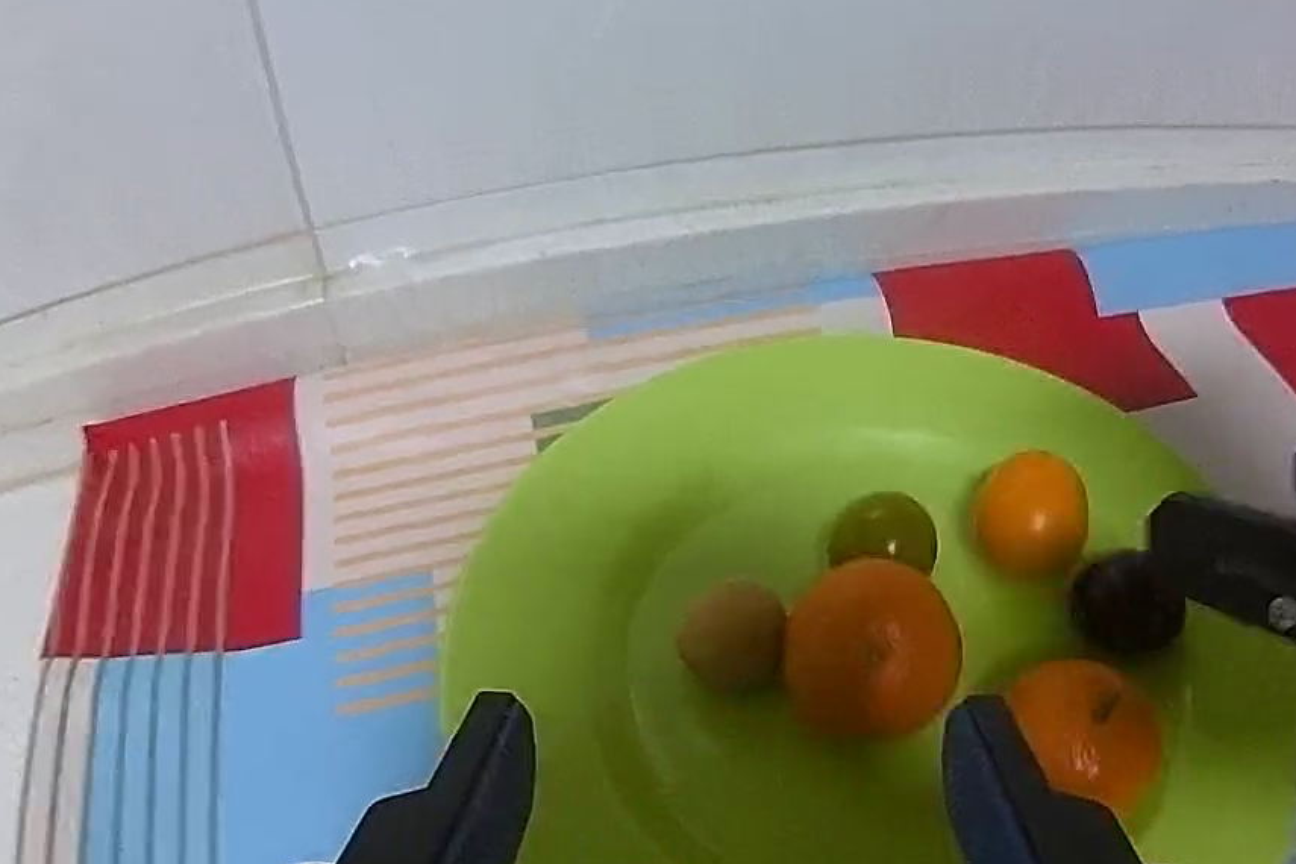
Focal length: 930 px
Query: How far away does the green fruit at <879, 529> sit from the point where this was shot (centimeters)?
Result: Approximately 23 centimetres
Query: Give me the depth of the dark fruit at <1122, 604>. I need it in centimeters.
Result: Approximately 21 centimetres
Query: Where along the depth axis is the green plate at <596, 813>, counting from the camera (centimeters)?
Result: Approximately 19 centimetres
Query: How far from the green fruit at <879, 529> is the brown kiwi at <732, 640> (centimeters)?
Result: Approximately 5 centimetres
